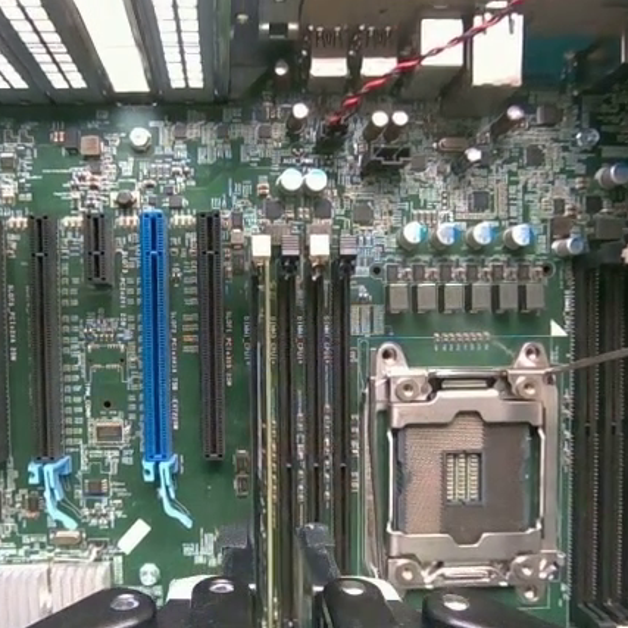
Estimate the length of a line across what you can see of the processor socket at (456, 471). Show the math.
Real size ≈ 6.9 cm
Opposite edges: (381, 473), (555, 470)
Apparent size = sqrt((555 - 381)^2 + (473 - 470)^2) = 174 px
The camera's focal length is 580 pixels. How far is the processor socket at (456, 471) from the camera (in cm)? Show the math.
Distance from the camera = focal length * real size / apparent size = 580 * 6.9 / 174 = 23.0 cm
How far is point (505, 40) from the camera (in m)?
0.191
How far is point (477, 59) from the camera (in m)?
0.191
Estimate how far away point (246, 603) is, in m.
0.103
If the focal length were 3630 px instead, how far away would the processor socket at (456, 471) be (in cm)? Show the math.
Distance from the camera = focal length * real size / apparent size = 3630 * 6.9 / 174 = 143.9 cm
